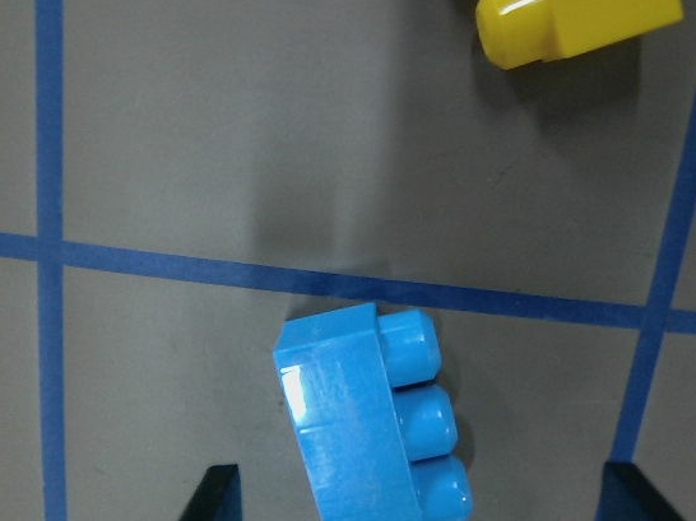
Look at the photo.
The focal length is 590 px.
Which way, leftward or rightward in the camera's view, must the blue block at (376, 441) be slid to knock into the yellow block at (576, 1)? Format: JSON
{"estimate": "rightward"}
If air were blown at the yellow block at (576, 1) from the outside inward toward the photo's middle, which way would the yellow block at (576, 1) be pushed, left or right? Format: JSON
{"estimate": "left"}
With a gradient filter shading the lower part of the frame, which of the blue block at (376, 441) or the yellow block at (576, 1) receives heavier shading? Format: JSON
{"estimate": "the blue block"}
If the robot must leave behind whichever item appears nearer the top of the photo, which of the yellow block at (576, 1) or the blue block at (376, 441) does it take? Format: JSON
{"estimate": "the blue block"}
